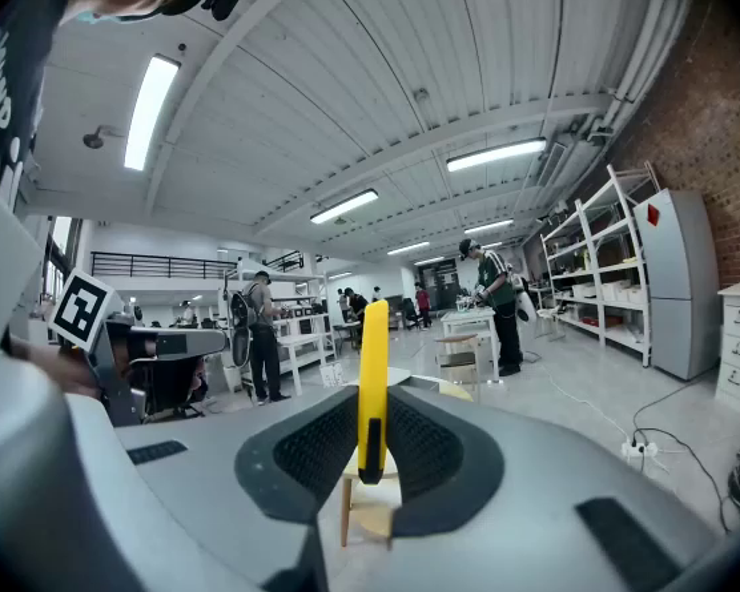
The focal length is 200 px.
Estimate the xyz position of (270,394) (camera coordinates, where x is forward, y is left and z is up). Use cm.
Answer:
(229.3, 127.0, -127.5)

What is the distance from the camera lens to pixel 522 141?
5.173 ft

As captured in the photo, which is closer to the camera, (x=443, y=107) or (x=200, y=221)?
(x=443, y=107)

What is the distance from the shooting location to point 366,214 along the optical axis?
407.5 cm

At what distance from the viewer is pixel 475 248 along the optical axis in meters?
2.227

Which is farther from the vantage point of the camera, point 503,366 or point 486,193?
point 486,193

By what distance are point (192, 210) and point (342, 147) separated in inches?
107.95

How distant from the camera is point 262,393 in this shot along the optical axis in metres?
2.283

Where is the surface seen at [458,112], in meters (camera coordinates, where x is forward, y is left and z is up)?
(1.595, -0.970, 1.995)

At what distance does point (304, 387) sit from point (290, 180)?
3044 millimetres

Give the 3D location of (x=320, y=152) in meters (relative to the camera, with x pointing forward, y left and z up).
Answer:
(2.080, 0.611, 1.748)

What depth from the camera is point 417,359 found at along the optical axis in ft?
11.355

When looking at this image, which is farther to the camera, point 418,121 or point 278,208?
point 278,208

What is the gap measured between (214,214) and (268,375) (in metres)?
2.916

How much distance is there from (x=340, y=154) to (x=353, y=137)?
1.069 feet

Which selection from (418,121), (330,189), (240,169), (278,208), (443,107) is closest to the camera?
(443,107)

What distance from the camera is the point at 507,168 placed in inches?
102.61

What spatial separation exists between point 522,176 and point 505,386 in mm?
3595

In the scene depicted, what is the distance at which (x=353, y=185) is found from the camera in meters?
2.931

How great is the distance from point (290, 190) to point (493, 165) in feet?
10.724

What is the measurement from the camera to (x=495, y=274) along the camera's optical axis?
204.9 cm

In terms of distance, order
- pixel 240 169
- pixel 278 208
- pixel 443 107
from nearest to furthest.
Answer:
pixel 443 107
pixel 240 169
pixel 278 208

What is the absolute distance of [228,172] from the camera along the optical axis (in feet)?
6.616
